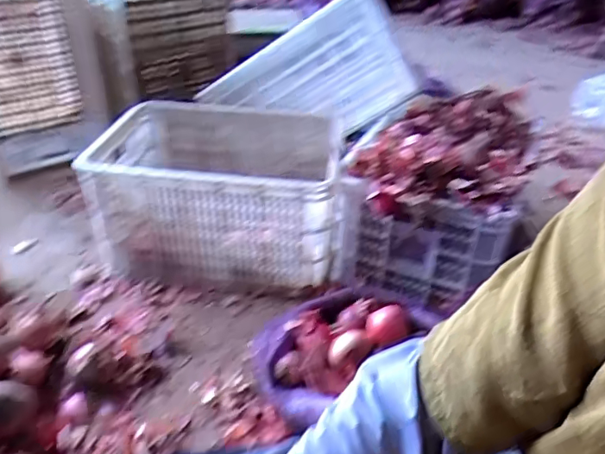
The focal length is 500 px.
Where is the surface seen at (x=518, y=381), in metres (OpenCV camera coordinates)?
(0.109, 0.078, 0.255)

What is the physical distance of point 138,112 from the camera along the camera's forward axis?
4.016 ft

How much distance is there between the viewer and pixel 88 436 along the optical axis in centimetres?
83.5

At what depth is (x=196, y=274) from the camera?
1.148 m

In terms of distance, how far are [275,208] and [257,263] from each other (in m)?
0.157

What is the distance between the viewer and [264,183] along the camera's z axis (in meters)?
0.973

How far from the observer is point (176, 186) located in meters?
1.014

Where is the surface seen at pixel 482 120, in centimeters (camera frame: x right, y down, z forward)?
(40.3, -23.8, 112.5)

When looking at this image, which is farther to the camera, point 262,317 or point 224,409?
point 262,317

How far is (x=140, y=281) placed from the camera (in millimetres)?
1162

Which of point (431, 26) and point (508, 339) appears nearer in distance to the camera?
point (508, 339)

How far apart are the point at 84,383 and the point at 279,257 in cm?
44.4

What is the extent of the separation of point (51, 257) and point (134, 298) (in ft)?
1.097

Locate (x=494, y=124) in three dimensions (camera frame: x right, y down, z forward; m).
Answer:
(0.432, -0.229, 1.130)

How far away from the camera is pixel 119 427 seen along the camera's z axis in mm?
849

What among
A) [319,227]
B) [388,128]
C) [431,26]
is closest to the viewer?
[319,227]

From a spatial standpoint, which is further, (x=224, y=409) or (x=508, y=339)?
(x=224, y=409)

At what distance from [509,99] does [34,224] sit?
52.30 inches

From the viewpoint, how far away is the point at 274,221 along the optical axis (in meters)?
1.037

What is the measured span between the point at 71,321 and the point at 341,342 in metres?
0.580

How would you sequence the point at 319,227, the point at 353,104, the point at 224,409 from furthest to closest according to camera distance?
the point at 353,104, the point at 319,227, the point at 224,409

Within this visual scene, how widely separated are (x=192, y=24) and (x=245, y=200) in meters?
0.839

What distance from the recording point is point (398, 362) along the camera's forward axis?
0.335 metres
